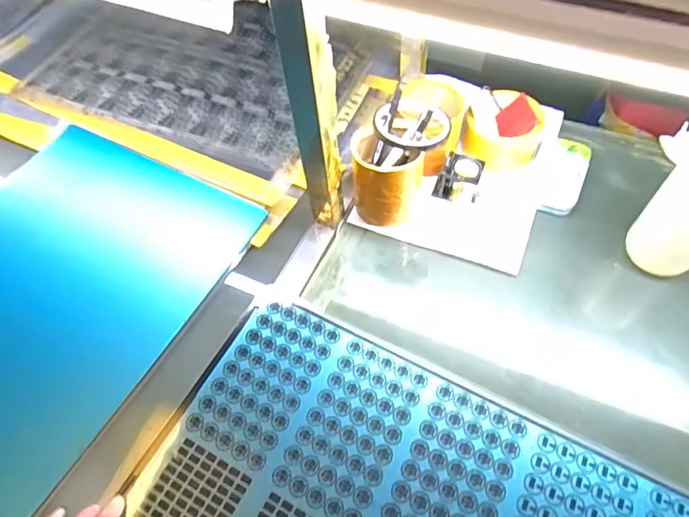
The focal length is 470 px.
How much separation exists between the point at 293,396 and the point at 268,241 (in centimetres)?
19.4

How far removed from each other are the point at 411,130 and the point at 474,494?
1.208 feet

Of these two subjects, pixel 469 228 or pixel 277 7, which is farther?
pixel 469 228

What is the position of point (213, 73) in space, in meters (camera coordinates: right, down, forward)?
(-0.204, -0.289, 0.746)

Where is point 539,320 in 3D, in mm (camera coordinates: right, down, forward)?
(214, 68, 511)

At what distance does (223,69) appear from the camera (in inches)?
29.61

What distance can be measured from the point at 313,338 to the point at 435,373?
0.432 ft

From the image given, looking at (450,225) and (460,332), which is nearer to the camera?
(460,332)

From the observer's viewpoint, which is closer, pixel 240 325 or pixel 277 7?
pixel 277 7

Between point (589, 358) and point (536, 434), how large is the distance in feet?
0.358

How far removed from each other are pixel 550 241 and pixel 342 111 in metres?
0.339

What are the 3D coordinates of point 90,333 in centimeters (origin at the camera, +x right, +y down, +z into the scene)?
(-41.6, 12.3, 79.1)

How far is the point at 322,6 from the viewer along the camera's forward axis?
368mm

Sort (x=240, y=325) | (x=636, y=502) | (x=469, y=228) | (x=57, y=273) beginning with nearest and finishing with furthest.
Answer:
(x=636, y=502) → (x=240, y=325) → (x=469, y=228) → (x=57, y=273)

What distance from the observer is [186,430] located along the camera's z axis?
46.2 centimetres

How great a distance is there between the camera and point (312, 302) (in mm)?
537

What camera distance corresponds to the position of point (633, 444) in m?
0.439

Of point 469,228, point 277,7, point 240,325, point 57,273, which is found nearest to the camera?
point 277,7

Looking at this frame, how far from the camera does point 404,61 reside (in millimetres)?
695

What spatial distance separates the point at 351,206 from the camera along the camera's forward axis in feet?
1.956

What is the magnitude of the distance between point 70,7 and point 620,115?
4.179ft

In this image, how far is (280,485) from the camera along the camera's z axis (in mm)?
432

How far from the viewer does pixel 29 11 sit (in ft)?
2.930
